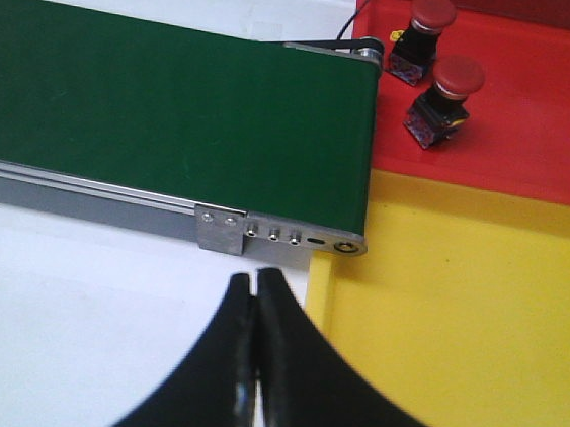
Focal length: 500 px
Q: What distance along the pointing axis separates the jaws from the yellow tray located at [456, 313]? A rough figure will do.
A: 21 centimetres.
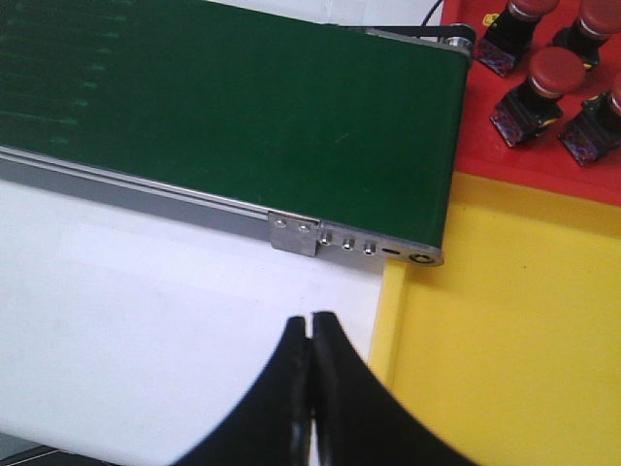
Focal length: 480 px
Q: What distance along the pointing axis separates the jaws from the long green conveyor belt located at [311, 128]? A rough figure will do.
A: 22 centimetres.
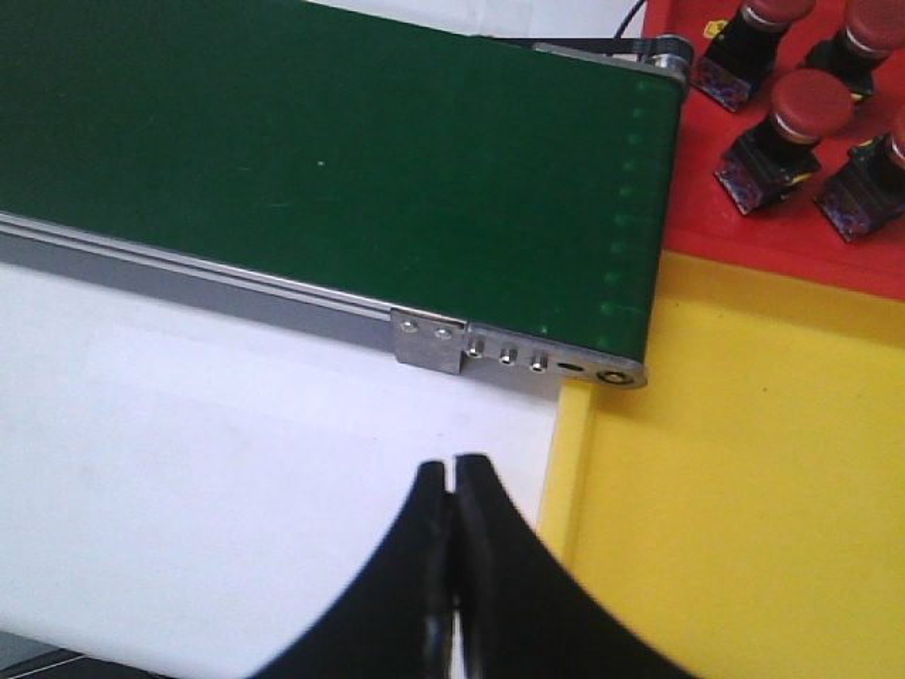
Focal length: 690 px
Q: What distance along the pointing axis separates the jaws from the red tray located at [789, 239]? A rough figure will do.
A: 29 centimetres.
